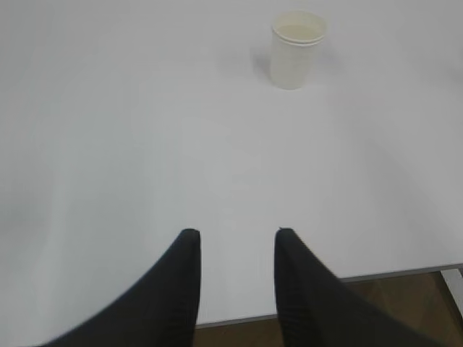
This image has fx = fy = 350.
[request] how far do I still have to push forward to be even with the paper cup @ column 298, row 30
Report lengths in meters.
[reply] 0.414
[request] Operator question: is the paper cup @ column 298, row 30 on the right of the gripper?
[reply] Yes.
